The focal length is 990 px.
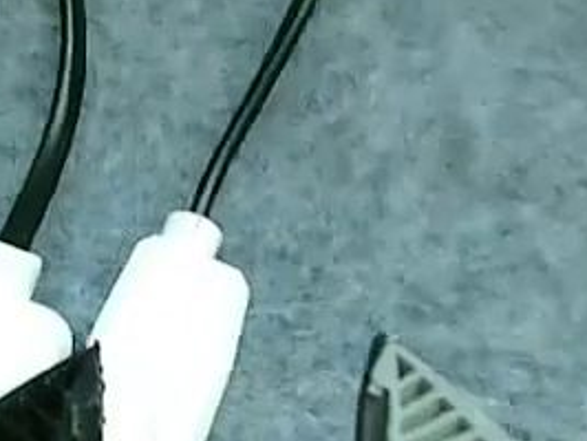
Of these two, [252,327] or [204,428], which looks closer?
[204,428]

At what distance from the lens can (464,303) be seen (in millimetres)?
171

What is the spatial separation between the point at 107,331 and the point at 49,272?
0.03 m

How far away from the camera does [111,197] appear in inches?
6.67

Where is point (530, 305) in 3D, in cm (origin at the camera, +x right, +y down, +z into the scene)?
(3.9, 1.4, 17.2)

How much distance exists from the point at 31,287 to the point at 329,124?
0.06 m

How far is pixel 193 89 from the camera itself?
0.17 metres

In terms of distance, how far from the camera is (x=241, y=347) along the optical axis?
16.8 cm

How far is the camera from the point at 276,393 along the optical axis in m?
0.17

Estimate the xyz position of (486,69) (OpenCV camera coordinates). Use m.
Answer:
(0.032, -0.026, 0.176)

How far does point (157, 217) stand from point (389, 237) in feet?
0.13

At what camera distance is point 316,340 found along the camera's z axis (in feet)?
0.55

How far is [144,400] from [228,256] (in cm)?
4.0

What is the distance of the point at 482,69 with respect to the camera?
0.18 metres

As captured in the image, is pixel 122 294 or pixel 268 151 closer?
pixel 122 294

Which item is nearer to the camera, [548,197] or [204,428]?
[204,428]

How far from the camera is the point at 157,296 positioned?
14.0cm

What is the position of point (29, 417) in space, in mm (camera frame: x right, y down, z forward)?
(-31, 23, 114)

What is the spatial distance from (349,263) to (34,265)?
5.3 cm

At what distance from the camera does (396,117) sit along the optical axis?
0.17 m
